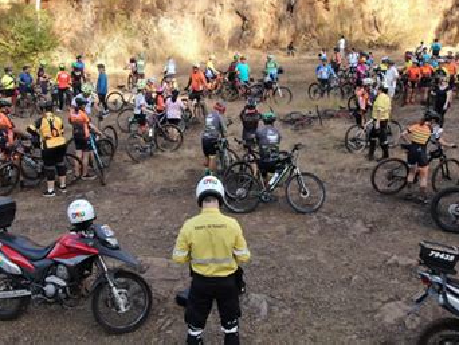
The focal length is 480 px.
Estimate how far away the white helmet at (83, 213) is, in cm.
528.9
